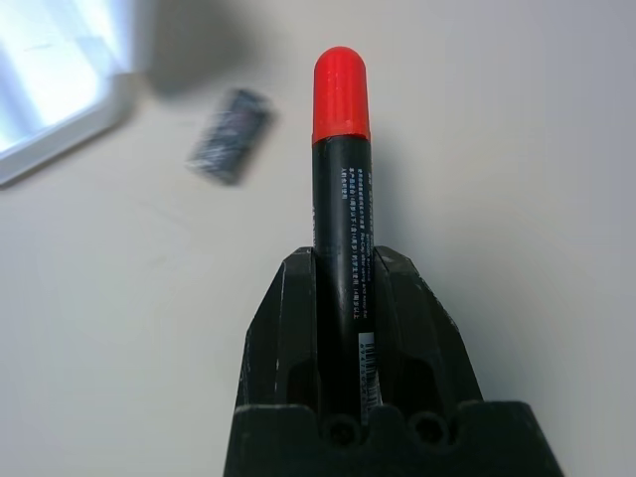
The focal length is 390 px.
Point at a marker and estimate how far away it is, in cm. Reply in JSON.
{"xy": [343, 206], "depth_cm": 10.8}
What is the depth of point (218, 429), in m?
0.171
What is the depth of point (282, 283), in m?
0.099
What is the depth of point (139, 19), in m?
0.195
